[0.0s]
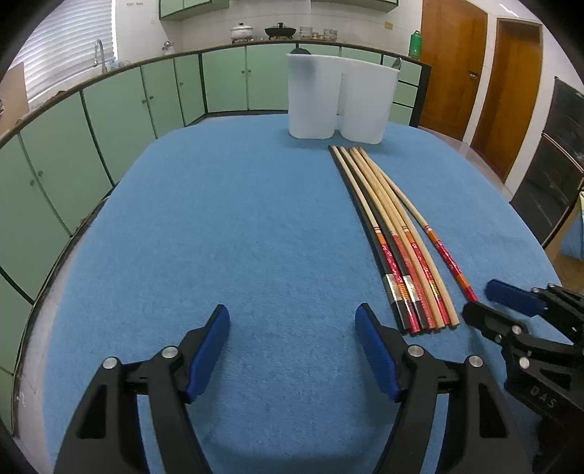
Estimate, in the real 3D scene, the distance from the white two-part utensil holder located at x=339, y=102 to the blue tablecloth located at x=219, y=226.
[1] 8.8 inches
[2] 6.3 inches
1
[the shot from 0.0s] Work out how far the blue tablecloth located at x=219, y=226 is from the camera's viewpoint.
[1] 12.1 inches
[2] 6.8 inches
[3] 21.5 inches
2
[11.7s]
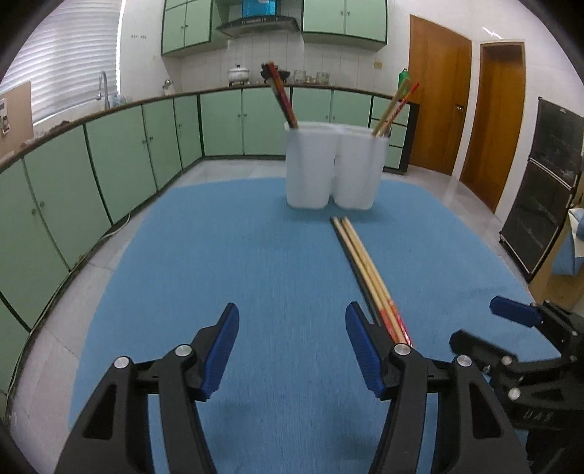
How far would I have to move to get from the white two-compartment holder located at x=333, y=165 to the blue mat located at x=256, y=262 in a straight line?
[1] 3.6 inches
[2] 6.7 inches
2
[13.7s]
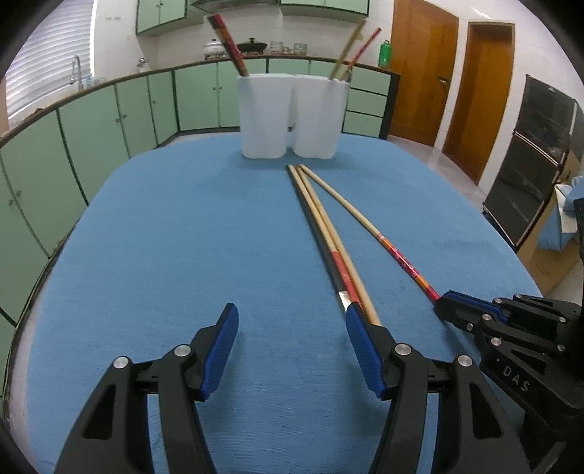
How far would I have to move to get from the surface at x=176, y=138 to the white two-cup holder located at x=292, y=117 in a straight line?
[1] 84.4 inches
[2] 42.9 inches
1
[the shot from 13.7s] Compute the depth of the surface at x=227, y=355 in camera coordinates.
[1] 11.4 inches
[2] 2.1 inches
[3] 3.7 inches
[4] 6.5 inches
3
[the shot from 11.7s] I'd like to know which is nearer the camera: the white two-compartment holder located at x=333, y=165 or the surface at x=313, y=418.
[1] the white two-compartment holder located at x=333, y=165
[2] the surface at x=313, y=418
2
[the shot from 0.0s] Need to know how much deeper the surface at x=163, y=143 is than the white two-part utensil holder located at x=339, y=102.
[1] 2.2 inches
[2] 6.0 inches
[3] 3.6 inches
1
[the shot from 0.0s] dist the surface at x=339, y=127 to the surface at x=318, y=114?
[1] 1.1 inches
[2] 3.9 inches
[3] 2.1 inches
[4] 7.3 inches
3
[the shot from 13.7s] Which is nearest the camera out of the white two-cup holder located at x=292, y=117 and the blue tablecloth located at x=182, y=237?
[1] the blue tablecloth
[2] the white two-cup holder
1
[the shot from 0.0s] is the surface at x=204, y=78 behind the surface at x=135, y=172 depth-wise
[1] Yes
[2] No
1
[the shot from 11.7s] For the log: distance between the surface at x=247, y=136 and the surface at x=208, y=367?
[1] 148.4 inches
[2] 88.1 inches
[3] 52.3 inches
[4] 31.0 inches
2
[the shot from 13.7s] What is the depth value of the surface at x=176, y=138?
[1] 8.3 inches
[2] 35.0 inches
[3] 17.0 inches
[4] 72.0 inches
4
